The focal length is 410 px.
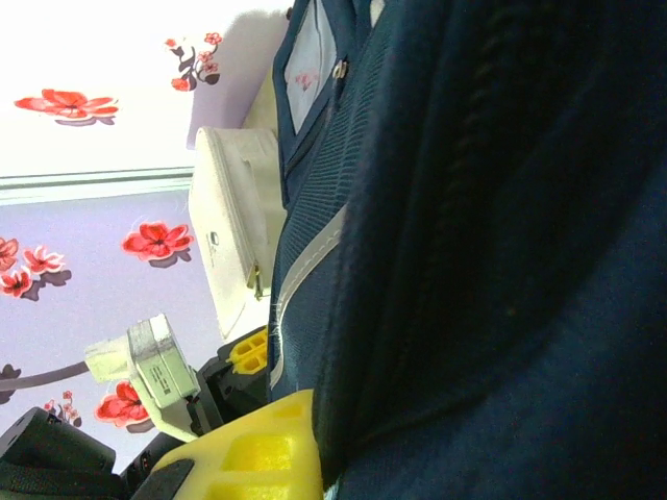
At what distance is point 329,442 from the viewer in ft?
0.231

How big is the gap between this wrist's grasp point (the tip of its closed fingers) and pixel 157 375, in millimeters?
175

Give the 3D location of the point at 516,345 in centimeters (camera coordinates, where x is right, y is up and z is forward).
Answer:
(2.7, -1.4, 6.0)

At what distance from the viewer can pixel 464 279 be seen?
0.065 m

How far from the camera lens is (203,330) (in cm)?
73.3

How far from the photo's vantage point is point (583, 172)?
0.061 m

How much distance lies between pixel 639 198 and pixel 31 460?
11.65 inches

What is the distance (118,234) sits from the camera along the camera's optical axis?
71.2cm

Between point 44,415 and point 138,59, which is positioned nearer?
point 44,415

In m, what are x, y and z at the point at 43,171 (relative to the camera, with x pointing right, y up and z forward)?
(-0.472, 0.128, 0.647)

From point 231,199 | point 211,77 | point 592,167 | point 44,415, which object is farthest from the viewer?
point 211,77

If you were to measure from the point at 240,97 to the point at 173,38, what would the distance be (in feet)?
0.482

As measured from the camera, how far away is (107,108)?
543 millimetres

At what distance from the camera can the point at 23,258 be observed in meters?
0.643

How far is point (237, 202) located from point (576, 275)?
44.0 cm

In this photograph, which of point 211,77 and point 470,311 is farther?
point 211,77

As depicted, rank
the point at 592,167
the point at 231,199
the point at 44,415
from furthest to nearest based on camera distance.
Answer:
1. the point at 231,199
2. the point at 44,415
3. the point at 592,167

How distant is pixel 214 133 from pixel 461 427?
0.504 meters

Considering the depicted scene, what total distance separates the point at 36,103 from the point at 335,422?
609 mm

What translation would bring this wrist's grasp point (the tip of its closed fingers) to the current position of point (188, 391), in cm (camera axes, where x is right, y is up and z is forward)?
(-9.0, -4.7, 14.8)

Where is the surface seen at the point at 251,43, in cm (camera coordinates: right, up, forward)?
(-10.3, 25.2, 49.0)

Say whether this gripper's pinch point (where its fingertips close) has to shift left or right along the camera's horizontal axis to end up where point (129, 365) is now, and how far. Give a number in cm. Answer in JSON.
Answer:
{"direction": "left", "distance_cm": 11.7}

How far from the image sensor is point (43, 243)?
660 mm

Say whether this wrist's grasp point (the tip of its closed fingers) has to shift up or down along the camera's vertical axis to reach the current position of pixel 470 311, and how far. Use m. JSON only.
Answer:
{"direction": "up", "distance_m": 0.027}

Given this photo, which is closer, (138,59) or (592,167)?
(592,167)

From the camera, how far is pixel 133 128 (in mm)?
602
